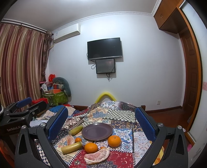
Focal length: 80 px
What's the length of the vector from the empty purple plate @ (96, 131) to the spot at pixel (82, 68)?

1.52 metres.

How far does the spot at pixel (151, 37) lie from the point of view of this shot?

1.28 metres.

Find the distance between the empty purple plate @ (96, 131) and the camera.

0.45 metres.

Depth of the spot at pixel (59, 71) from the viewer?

1.91 metres.

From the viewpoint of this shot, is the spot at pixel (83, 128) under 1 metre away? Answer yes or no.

Yes.

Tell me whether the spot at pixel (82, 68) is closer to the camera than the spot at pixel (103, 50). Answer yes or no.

No.

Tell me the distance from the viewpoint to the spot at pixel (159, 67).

1.36 metres.

